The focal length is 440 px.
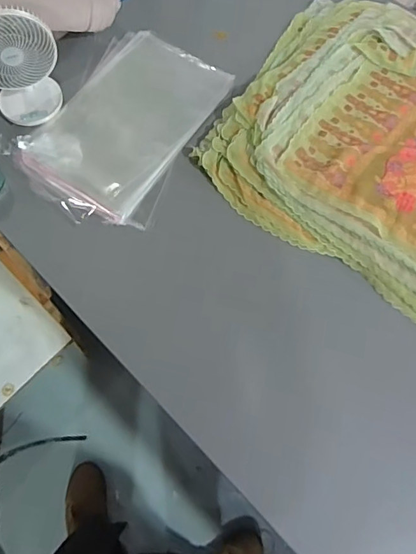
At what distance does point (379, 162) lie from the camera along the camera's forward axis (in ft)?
2.98

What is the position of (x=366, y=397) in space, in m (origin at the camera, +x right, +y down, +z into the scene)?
(0.280, 0.191, 0.886)

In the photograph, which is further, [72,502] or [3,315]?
[72,502]

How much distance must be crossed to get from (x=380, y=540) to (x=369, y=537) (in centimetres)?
1.5

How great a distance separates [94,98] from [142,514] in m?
1.12

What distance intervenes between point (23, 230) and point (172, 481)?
0.89m

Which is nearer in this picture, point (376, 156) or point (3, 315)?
point (376, 156)

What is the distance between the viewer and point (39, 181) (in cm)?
84.3

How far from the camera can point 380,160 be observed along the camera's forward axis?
90.8 centimetres

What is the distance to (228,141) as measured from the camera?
0.88 meters

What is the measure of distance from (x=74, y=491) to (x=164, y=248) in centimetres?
83.0

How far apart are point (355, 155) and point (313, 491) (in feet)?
2.00

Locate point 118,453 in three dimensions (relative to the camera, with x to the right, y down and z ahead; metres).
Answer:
(-0.260, 0.461, 1.419)

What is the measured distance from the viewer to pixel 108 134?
944mm

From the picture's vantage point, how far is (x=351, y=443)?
0.88 metres

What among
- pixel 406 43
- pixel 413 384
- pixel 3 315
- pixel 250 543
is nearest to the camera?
pixel 413 384

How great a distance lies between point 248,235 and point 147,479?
2.779ft

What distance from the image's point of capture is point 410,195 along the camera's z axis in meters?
0.88

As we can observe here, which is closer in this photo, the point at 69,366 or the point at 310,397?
the point at 310,397

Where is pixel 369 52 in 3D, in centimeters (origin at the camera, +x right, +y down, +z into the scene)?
(39.2, -54.3, 97.0)

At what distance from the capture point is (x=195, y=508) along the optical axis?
1403 mm

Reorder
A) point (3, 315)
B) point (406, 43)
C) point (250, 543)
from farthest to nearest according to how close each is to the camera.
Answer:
1. point (250, 543)
2. point (3, 315)
3. point (406, 43)

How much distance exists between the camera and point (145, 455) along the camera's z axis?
56.15 inches
